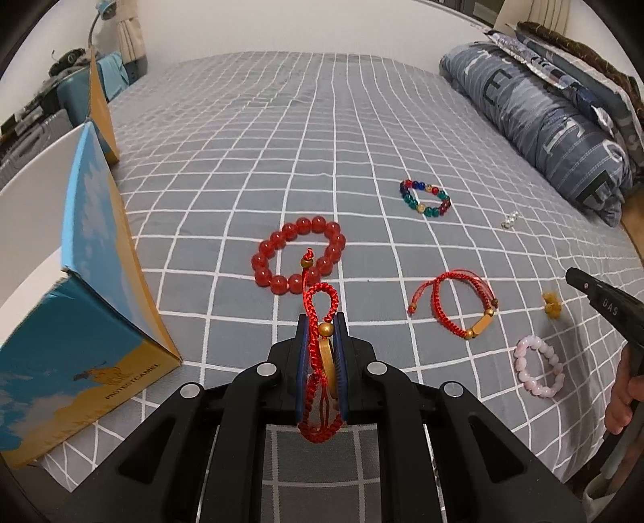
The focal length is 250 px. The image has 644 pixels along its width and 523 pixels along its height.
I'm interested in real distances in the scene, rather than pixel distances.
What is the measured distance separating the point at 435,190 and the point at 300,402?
11.48 inches

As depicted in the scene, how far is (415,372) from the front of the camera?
15.2 centimetres

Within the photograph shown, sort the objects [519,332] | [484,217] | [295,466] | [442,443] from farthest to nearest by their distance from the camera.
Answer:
1. [484,217]
2. [519,332]
3. [295,466]
4. [442,443]

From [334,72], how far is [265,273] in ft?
2.747

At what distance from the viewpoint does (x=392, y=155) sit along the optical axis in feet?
1.098

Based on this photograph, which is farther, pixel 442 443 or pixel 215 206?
pixel 215 206

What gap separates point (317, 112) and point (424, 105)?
390 mm

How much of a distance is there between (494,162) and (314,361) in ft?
1.812

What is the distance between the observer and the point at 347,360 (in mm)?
81

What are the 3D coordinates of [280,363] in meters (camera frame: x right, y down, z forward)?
(-0.014, 0.035, 0.082)

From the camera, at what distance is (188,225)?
0.694 feet

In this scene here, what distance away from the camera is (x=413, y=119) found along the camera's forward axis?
49.1 cm

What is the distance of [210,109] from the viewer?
448mm

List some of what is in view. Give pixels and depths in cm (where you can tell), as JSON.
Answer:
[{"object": "bed", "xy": [242, 141], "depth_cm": 33.1}, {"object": "pink bead bracelet", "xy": [539, 367]}, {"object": "red braided cord bracelet", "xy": [320, 318]}, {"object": "multicoloured bead bracelet", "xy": [425, 197]}]

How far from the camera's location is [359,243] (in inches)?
8.46

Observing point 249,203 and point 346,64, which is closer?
point 249,203

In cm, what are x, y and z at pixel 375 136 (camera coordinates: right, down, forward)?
(9.6, -22.0, 38.0)

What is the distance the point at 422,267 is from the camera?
0.672 feet
